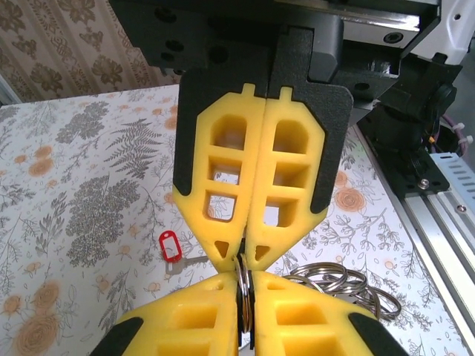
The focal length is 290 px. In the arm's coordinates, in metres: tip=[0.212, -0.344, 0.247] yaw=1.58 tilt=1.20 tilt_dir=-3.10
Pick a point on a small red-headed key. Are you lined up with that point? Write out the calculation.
Small red-headed key: at (171, 245)
Where the gripper would land if it went straight down: below the picture
Offset right in the picture ≈ -0.117 m
Offset up in the picture ≈ 0.149 m
Picture right, in the arm's axes = (cos(yaw), sin(yaw)) = (cos(1.58), sin(1.58)) = (-0.009, 1.000)
Picture up, in the arm's axes = (-sin(yaw), cos(yaw)) = (-1.000, -0.009)
Move = offset right · picture right + offset up · picture up = -0.117 · (-0.009, 1.000) + 0.149 · (-1.000, -0.009) = (-0.148, -0.118) m
New position = tip + move = (0.212, -0.344) + (-0.148, -0.118) = (0.064, -0.462) m
Distance to move = √((-0.148)² + (-0.118)²) = 0.189 m
Lined up (within 0.02 m)? 0.189 ≥ 0.02, so no
